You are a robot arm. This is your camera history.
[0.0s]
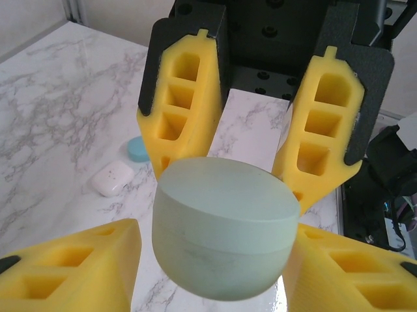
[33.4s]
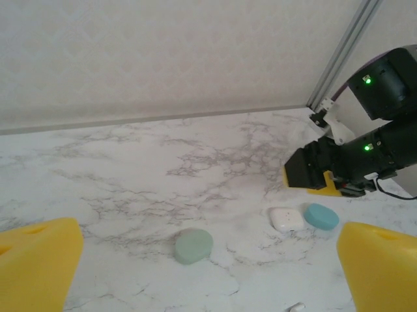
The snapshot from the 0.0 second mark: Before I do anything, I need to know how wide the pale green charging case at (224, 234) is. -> ~4.1 cm
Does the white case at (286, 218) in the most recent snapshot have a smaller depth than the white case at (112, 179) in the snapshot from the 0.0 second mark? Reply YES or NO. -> NO
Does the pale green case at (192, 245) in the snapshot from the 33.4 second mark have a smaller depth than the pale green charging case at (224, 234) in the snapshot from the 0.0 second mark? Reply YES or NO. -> NO
